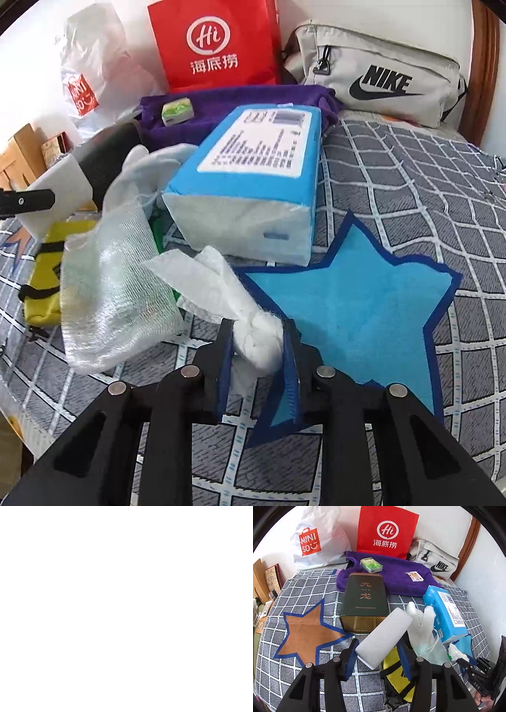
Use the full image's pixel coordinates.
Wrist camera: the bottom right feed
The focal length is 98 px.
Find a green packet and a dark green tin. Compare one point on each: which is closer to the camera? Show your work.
Green packet: pixel (371, 564), depth ≈ 29.9 cm
Dark green tin: pixel (365, 602), depth ≈ 15.4 cm
Depths: 15.4 < 29.9
Answer: dark green tin
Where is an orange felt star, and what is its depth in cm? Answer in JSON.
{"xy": [306, 632], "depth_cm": 16.2}
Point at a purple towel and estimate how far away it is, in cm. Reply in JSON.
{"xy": [395, 577], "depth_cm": 31.9}
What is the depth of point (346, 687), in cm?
12.4
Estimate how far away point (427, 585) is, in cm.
33.7
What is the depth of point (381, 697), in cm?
12.3
